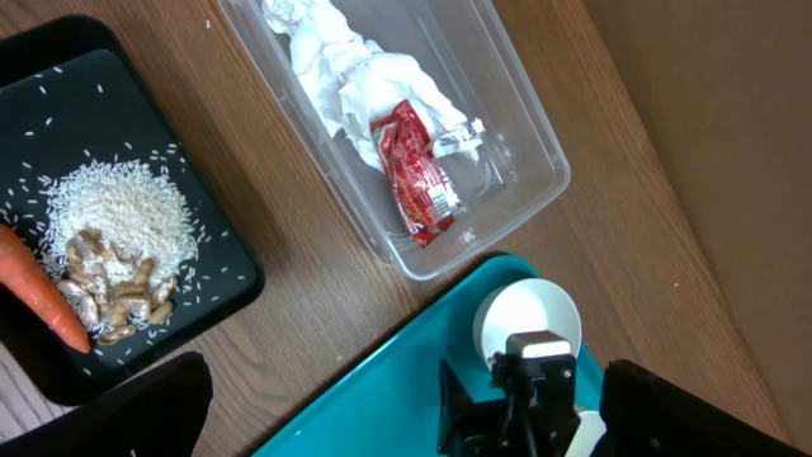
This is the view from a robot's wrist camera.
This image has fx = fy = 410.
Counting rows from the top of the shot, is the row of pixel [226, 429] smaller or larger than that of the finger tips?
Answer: Larger.
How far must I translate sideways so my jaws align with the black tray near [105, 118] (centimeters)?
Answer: Left: 26.4 centimeters.
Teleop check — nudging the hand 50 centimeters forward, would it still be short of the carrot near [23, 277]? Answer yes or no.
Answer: No.
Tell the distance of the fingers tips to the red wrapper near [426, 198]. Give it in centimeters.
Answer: 32.6 centimeters.
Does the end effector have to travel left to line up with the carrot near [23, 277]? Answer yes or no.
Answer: Yes.
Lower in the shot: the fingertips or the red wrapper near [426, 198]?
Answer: The fingertips.
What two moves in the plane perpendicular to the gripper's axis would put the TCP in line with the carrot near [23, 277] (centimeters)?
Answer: Left: 30.5 centimeters / down: 10.5 centimeters.
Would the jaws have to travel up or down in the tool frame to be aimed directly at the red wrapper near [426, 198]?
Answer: Down.
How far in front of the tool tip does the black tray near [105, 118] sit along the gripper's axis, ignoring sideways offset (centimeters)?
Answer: 29.2 centimeters.
